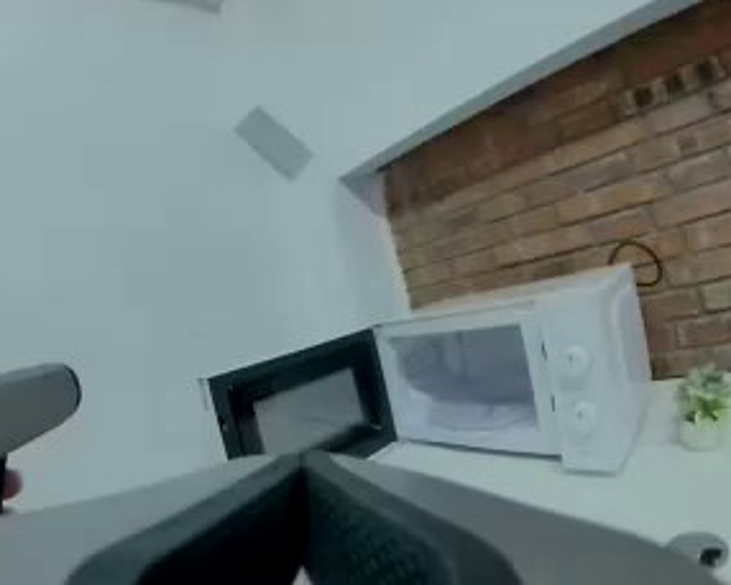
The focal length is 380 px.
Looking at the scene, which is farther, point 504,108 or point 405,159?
point 405,159

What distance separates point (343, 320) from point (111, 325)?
1.888 feet

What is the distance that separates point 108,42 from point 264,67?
480 millimetres

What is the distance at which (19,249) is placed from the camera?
1.967 ft

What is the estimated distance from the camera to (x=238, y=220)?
0.980 metres

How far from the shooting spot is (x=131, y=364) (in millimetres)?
736

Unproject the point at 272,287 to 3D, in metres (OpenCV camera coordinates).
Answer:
(-0.249, -0.012, 1.016)

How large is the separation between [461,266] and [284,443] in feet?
2.100

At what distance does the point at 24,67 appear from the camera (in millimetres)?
624

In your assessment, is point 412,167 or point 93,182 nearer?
point 93,182

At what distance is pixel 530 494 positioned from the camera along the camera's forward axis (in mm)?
490

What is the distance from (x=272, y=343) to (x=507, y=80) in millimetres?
819

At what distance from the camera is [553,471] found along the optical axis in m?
0.531

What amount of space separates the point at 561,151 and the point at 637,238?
9.50 inches

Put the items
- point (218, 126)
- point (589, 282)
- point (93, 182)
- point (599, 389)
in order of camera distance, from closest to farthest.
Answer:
1. point (599, 389)
2. point (589, 282)
3. point (93, 182)
4. point (218, 126)

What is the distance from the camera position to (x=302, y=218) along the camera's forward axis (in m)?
1.090

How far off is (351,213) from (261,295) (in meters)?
0.339

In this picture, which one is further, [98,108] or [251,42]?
[251,42]

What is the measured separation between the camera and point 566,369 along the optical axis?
18.67 inches

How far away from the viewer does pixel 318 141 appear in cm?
104.2

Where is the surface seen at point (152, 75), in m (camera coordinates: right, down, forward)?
(-0.573, -0.604, 0.865)

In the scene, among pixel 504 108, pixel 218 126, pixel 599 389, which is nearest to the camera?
pixel 599 389

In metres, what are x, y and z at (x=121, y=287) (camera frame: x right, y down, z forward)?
(-0.535, -0.006, 0.745)
